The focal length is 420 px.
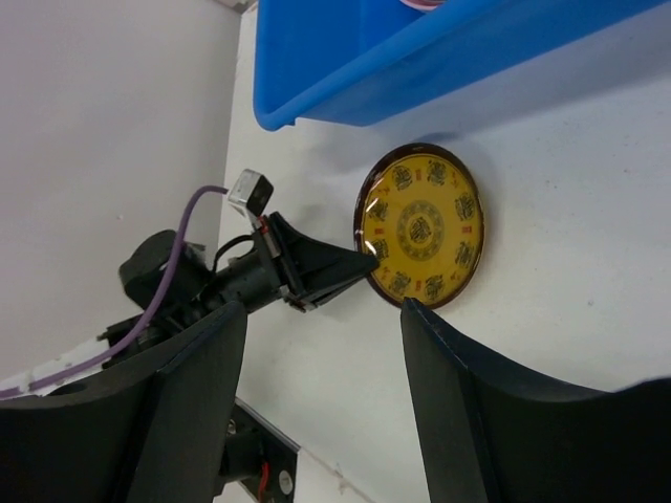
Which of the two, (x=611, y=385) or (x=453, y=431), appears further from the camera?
(x=611, y=385)

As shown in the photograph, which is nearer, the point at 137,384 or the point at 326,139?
the point at 137,384

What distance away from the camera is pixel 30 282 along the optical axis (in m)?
0.679

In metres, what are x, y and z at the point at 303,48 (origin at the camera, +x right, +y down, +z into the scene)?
(-0.037, -0.221, 0.443)

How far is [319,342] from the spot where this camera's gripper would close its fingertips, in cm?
37.9

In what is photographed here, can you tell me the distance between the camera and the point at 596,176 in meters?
0.282

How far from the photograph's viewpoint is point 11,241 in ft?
2.158

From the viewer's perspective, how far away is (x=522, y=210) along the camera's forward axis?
12.70 inches

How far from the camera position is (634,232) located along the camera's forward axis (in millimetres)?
263

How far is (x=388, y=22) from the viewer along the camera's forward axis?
0.451m

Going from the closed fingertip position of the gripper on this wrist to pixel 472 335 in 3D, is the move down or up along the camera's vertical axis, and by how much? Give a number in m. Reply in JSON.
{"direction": "down", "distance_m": 0.050}

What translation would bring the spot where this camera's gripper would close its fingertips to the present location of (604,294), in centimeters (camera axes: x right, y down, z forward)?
(18.3, 0.8, 12.4)

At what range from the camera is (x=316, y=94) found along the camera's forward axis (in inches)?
13.25

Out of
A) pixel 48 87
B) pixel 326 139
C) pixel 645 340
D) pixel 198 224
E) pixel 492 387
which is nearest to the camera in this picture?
pixel 492 387

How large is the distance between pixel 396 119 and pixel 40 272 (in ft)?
2.091

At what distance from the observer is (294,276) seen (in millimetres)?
402

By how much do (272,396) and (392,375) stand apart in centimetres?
24.9

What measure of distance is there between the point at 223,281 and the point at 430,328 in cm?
33.8

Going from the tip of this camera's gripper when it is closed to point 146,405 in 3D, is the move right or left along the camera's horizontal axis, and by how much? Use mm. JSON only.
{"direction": "left", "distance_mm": 28}

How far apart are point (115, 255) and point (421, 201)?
2.018 ft

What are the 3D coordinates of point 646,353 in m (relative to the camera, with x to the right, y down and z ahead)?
(0.191, 0.061, 0.253)

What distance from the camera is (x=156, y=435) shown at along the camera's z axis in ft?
0.251

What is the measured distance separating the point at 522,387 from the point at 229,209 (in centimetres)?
75.3

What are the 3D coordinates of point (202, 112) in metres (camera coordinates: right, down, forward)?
(-0.272, -0.287, 0.832)

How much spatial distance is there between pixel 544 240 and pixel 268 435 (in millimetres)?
457

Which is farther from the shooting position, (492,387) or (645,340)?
(645,340)

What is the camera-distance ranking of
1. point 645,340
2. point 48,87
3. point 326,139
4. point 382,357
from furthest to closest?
point 48,87, point 326,139, point 382,357, point 645,340
